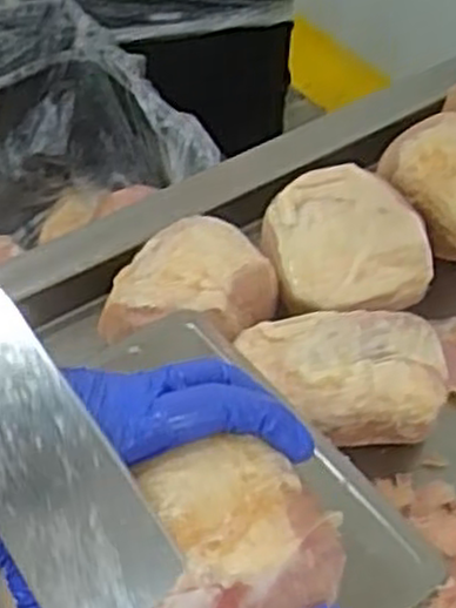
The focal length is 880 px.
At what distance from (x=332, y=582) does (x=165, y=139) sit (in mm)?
724

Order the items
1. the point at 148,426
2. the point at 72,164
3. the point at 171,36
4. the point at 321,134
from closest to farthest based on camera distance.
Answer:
1. the point at 148,426
2. the point at 321,134
3. the point at 72,164
4. the point at 171,36

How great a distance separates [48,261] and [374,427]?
0.911 ft

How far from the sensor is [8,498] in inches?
11.16

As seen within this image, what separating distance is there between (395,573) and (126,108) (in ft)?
2.517

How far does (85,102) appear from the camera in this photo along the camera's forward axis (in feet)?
3.502

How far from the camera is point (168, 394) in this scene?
324 mm

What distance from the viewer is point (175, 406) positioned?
321 mm

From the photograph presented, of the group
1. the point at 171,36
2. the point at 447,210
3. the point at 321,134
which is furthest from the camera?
the point at 171,36

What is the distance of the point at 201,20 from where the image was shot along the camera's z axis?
1.685 metres

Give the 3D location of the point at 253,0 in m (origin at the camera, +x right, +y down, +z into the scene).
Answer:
(0.044, -0.547, 1.670)

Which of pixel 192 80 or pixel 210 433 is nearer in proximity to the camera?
pixel 210 433

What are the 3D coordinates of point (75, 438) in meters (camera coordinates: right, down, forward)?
(-0.051, 0.045, 0.290)

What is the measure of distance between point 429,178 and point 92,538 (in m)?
0.478

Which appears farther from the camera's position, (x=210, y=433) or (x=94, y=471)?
(x=210, y=433)

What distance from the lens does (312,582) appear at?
1.005ft

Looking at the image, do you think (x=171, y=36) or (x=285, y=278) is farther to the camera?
(x=171, y=36)

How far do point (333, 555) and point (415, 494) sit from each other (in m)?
0.294

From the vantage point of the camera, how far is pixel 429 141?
0.694 meters

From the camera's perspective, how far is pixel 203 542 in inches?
11.65

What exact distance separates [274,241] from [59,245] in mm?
164

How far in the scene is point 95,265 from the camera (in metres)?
0.678

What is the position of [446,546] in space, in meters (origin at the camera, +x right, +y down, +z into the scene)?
(0.141, 0.157, 0.566)
